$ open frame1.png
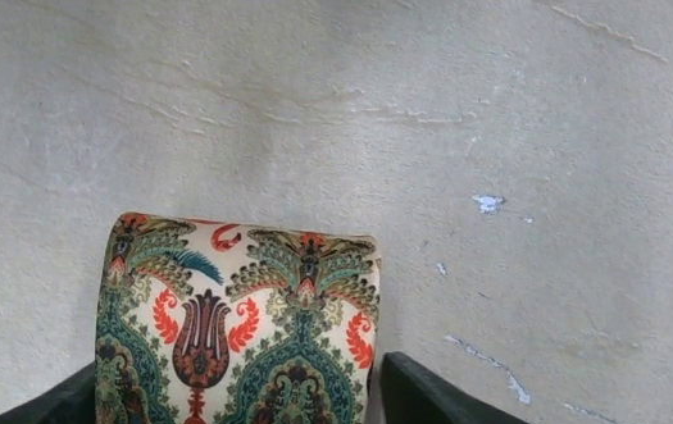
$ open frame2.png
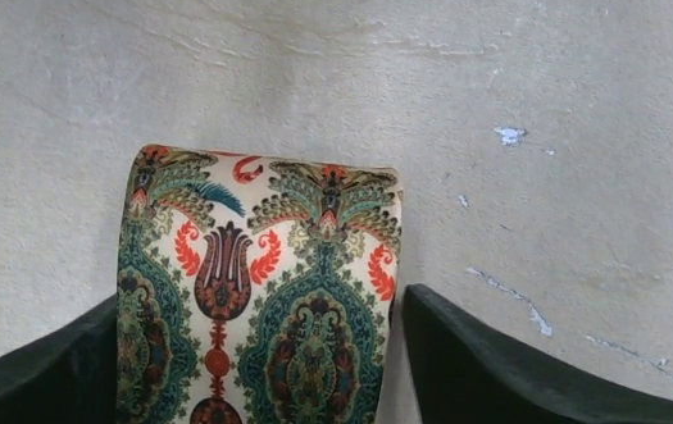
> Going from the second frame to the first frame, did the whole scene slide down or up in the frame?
down
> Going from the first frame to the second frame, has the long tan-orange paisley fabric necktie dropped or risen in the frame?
risen
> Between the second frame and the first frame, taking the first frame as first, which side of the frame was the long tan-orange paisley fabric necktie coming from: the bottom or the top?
the bottom
